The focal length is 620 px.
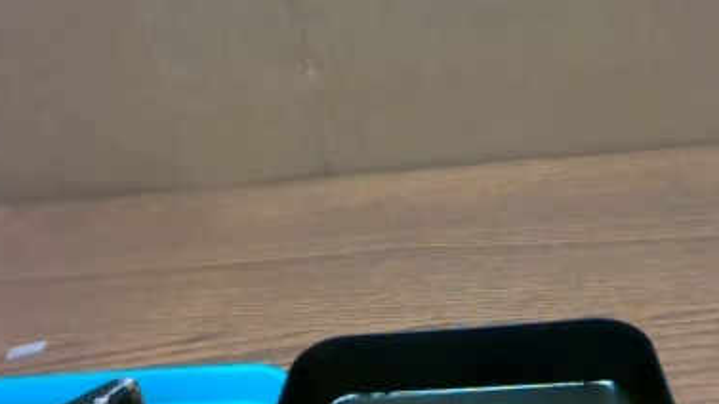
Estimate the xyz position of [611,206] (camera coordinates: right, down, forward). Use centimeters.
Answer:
(21.2, 0.4, 49.9)

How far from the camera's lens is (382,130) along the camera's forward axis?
0.618 metres

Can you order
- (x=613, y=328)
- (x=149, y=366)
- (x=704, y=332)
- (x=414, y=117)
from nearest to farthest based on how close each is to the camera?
(x=613, y=328)
(x=704, y=332)
(x=149, y=366)
(x=414, y=117)

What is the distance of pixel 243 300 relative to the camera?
48.0 cm

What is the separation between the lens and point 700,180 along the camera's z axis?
1.676 ft

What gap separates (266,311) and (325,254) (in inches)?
3.11

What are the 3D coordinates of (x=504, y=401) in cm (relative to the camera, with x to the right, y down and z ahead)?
(7.9, 10.7, 32.8)

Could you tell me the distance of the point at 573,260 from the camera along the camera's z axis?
44.1 cm

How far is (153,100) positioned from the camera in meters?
0.644

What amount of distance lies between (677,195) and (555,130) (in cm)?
13.8

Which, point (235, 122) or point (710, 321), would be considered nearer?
point (710, 321)

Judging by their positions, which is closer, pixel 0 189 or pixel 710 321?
pixel 710 321

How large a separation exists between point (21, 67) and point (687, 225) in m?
0.636

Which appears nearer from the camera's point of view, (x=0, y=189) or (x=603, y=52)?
(x=603, y=52)

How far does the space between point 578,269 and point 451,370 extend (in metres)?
0.148

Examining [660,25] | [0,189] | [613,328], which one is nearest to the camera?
[613,328]

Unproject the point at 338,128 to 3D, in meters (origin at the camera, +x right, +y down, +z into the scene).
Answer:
(-0.019, -0.073, 0.625)

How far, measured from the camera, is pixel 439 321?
41.1cm

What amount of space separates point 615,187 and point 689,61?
0.140 m

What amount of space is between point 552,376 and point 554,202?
0.745 ft

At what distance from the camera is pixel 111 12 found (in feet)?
1.983

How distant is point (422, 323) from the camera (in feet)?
1.354

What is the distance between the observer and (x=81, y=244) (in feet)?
2.033
